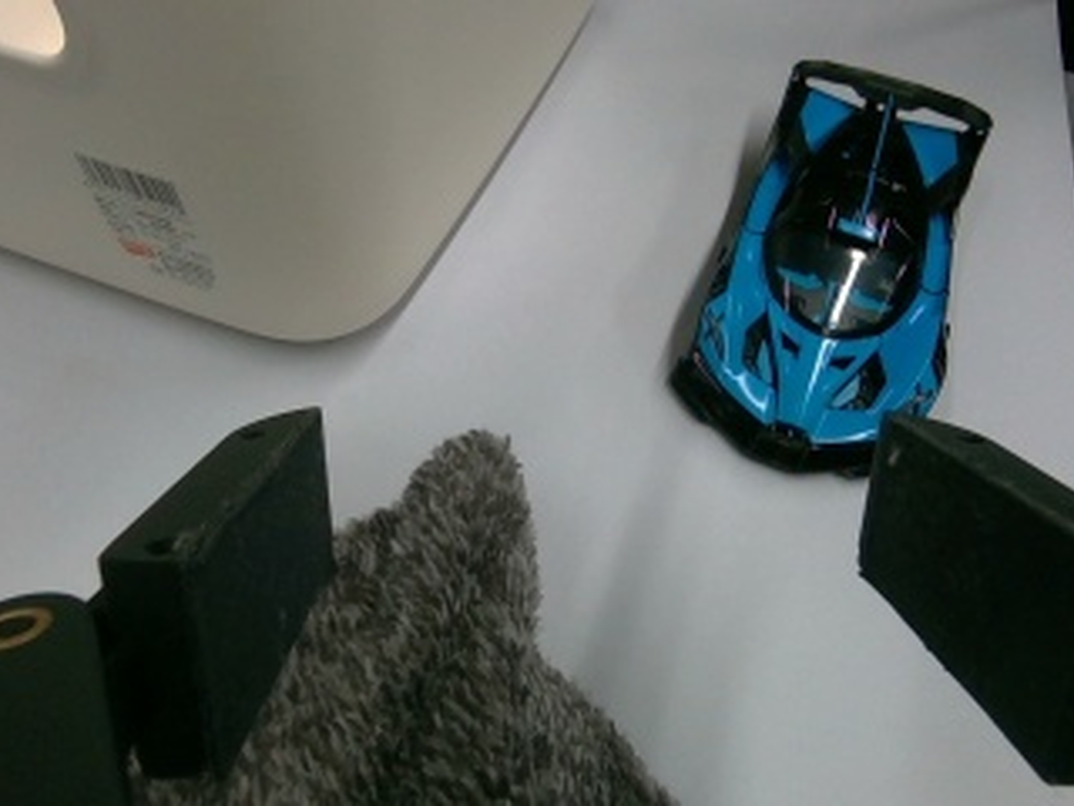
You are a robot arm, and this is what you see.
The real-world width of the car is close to 6.4 cm.
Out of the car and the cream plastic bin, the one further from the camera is the car.
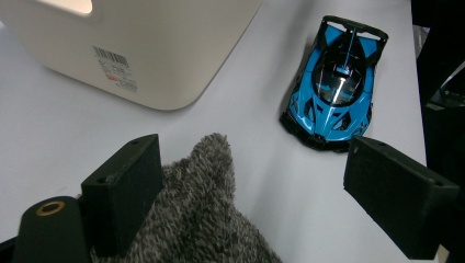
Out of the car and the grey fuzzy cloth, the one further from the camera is the car.
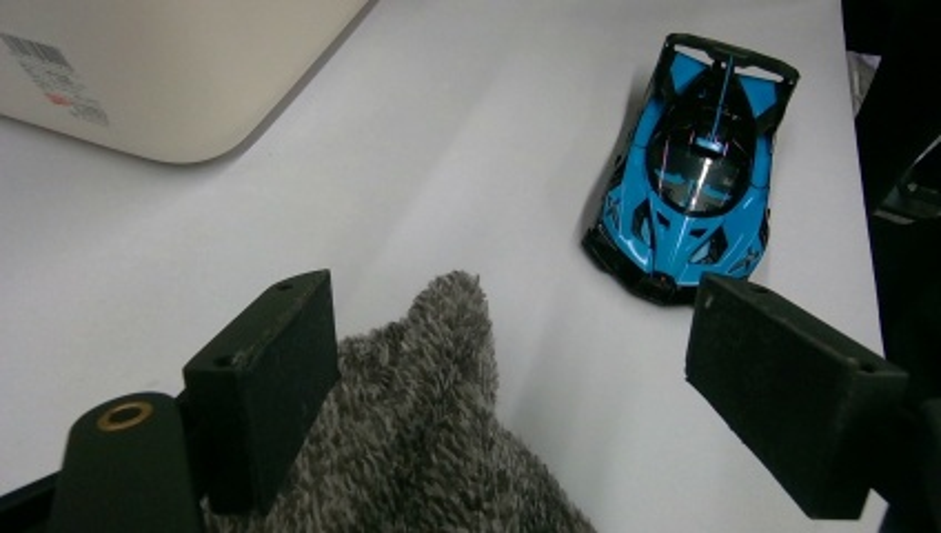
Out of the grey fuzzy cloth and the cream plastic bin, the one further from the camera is the cream plastic bin.
